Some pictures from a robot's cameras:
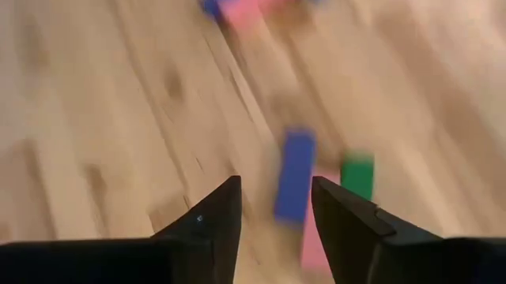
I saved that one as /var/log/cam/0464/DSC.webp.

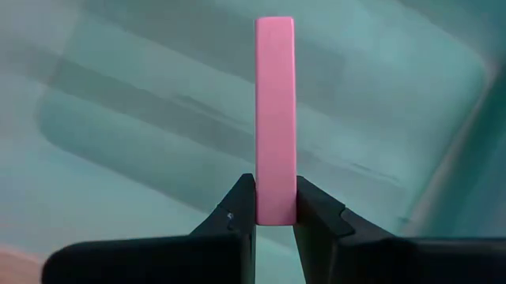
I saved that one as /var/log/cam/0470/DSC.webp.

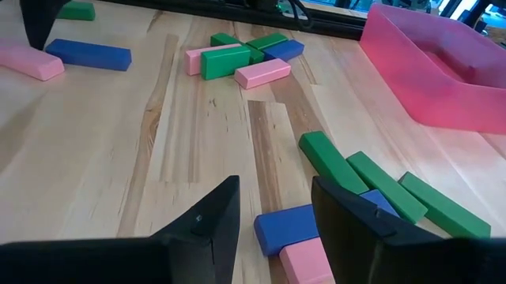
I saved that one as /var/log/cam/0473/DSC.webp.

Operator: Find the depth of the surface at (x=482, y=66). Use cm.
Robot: 42.4
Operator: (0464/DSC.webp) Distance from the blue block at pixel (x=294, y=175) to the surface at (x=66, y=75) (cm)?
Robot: 26.1
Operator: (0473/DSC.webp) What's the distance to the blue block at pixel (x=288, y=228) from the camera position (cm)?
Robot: 17.4
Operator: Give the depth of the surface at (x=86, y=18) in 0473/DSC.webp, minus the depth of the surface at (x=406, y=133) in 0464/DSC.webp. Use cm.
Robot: 12.1
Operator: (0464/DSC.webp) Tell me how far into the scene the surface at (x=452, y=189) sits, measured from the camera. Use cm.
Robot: 20.5
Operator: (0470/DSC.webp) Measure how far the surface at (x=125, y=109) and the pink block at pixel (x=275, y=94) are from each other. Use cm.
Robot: 9.9
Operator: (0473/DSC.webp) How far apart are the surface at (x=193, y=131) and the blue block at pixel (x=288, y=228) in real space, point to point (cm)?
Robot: 12.4
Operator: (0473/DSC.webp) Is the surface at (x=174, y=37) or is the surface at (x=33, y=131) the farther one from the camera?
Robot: surface at (x=174, y=37)
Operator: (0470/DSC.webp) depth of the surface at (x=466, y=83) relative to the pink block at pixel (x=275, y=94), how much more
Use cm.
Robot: 7.7
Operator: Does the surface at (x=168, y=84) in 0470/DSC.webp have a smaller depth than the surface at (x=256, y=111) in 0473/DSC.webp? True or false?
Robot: true
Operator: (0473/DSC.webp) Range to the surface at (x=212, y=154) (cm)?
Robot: 22.4
